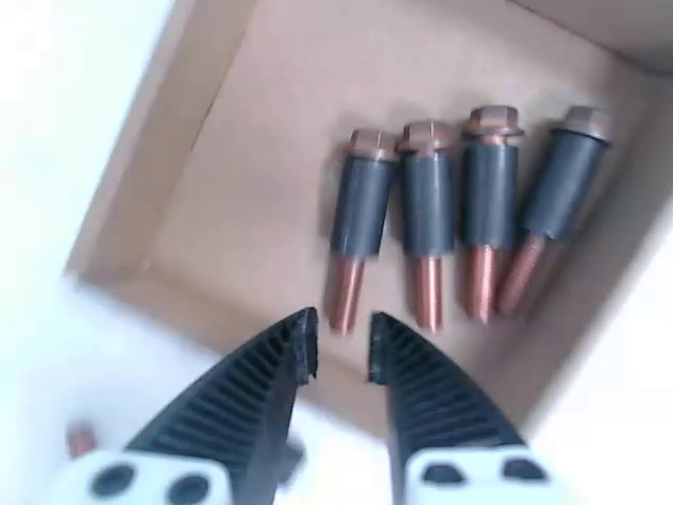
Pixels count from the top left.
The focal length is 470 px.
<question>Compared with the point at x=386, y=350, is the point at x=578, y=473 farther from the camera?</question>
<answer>yes</answer>
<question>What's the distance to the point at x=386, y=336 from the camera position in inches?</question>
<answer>roughly 4.8 inches</answer>
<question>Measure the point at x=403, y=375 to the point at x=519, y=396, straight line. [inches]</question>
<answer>roughly 3.3 inches</answer>
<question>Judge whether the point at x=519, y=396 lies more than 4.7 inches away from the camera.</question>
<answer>yes</answer>
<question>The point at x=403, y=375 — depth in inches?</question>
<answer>roughly 4.2 inches</answer>
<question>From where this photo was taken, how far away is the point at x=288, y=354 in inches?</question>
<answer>roughly 4.7 inches</answer>
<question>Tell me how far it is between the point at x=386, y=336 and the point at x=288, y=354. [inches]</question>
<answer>roughly 1.0 inches</answer>
